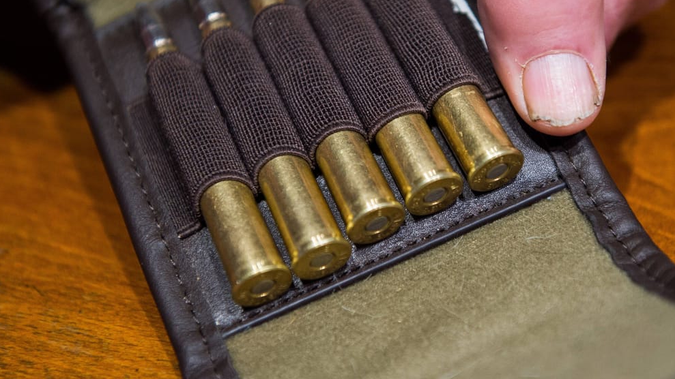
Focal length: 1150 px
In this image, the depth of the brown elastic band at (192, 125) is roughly 10.1 inches.
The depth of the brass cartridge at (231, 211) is 9.6 inches.
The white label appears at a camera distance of 10.7 inches.
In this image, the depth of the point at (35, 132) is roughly 12.1 inches.
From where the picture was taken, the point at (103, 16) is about 11.3 inches away.
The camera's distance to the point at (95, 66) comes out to 11.0 inches.
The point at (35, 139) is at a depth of 12.1 inches.
